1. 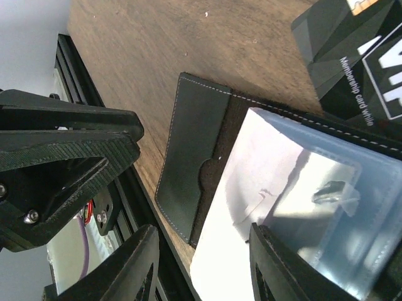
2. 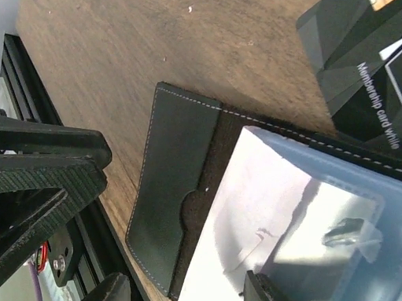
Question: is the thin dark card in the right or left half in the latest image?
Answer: Right

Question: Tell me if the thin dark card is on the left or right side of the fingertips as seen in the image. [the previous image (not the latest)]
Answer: Right

